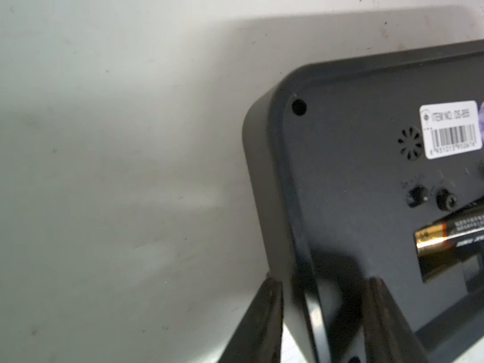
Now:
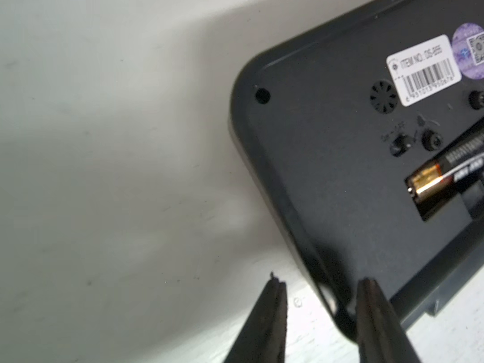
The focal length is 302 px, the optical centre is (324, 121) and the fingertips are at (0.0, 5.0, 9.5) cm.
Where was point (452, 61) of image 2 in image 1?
[477, 128]
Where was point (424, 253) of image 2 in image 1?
[418, 317]
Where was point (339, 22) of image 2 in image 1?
[385, 58]
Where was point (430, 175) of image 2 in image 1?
[434, 233]
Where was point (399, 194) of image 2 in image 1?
[406, 247]
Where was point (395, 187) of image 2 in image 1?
[404, 239]
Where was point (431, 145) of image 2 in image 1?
[446, 205]
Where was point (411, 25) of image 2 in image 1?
[448, 82]
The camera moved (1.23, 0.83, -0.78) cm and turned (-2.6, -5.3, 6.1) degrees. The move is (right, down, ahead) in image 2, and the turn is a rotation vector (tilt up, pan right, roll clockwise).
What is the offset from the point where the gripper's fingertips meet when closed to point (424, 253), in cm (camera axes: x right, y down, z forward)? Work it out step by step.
In image 1: (418, 317)
Lens distortion: small
Without the rotation = (418, 317) rotated by (2.6, 5.3, -6.1) degrees = (467, 292)
Parallax in x = 467 - 424 = 43 px
Pixels from centre = 467 - 324 = 143 px
Depth = (focal length * move right - pixels from centre * move ahead) / parallax = (302 * 1.23 - 143 * (-0.78)) / 43 = (371.46 - (-111.54)) / 43 = 483 / 43 = 11.2 cm
Right of the camera: about 3.7 cm
Down from the camera: about 4.6 cm
Offset = (right, down, depth) - fingertips = (3.7, 4.6, 11.2) - (0.0, 5.0, 9.5) = (3.7, -0.4, 1.7) cm
Between the fingers? no
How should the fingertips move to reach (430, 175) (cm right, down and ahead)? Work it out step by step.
In image 1: (434, 233)
Lens distortion: small
Without the rotation = (434, 233) rotated by (2.6, 5.3, -6.1) degrees = (476, 208)
Parallax in x = 476 - 430 = 46 px
Pixels from centre = 476 - 324 = 152 px
Depth = (focal length * move right - pixels from centre * move ahead) / parallax = (302 * 1.23 - 152 * (-0.78)) / 46 = (371.46 - (-118.56)) / 46 = 490.02 / 46 = 10.7 cm
Right of the camera = (x - centre x) * depth / focal length = (430 - 324) * 10.7 / 302 = 3.8 cm
Down from the camera = (y - centre y) * depth / focal length = (175 - 121) * 10.7 / 302 = 1.9 cm
Offset = (right, down, depth) - fingertips = (3.8, 1.9, 10.7) - (0.0, 5.0, 9.5) = (3.8, -3.1, 1.2) cm
Between the fingers? no
